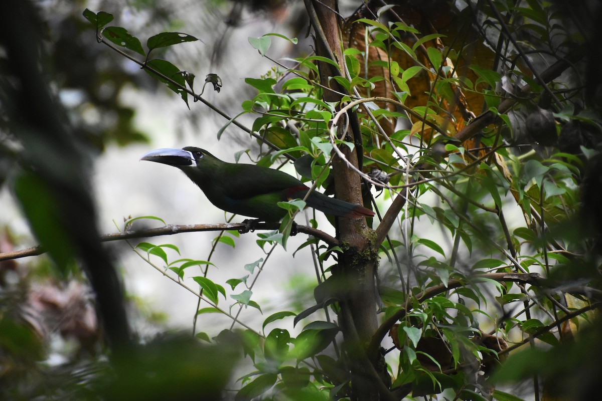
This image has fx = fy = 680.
The direct distance between the green leaf at column 168, row 39 and the spot at column 22, row 49 works out to 0.431 meters.
The estimated distance from the toucanet at column 249, row 186 to the spot at column 255, row 175 is 0.019 meters.
The estimated depth of the green leaf at column 168, row 39 from the camera is 0.813 meters.
Compared with the toucanet at column 249, row 186, the spot at column 245, row 58 is farther from the lens by 0.427 meters.
The camera is separated from the spot at column 255, row 175 by 1.062 meters.
The photo places the spot at column 106, row 73 at a depth of 1.177 meters.
From where the picture was taken, the spot at column 22, row 49 is about 0.395 meters away.
